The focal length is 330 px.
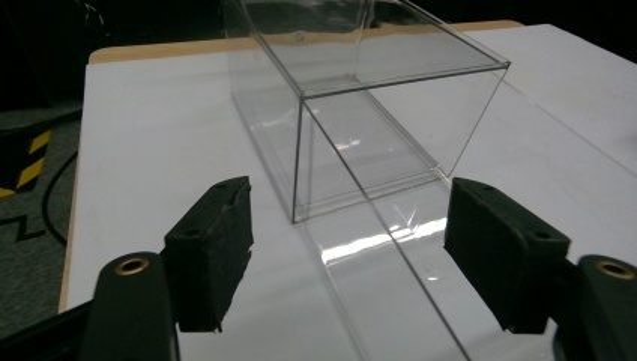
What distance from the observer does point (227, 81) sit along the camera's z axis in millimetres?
391

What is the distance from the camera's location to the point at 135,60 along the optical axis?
40.4 cm

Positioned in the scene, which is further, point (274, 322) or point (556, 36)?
point (556, 36)

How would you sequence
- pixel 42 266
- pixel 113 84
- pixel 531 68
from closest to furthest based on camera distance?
1. pixel 113 84
2. pixel 531 68
3. pixel 42 266

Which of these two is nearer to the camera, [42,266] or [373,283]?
[373,283]

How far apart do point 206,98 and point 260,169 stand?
129mm

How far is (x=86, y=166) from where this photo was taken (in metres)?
0.28

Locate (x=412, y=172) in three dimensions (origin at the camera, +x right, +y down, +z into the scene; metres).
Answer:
(0.088, -0.008, 0.306)

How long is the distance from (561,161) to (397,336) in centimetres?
28.3

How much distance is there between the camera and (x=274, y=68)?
0.705ft

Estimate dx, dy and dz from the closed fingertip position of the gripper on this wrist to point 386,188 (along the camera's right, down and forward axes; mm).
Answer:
(52, 0, 184)

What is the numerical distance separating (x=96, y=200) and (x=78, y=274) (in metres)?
0.06

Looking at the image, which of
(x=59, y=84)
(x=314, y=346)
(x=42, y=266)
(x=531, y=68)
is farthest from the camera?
(x=59, y=84)

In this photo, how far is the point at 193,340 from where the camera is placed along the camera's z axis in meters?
0.20

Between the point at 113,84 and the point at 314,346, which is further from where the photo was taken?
the point at 113,84

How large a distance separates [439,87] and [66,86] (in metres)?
1.62

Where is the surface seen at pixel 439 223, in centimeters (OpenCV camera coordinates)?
(10.2, 3.6, 27.6)

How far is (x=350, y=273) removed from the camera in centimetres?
23.6

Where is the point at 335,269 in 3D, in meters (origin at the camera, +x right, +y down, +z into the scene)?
(0.012, 0.064, 0.236)

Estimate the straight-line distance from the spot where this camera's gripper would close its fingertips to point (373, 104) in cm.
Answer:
13.1

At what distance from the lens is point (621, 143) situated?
0.39 m

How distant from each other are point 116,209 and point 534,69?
1.922 ft

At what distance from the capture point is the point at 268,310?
0.21 metres

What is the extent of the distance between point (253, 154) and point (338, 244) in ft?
0.40

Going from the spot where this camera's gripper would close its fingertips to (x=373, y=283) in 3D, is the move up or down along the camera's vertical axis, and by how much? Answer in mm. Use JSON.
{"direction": "down", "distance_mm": 66}

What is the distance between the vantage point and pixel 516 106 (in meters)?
0.42

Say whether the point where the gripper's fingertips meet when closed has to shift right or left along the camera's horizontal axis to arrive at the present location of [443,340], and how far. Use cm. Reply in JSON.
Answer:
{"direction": "right", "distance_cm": 7.1}
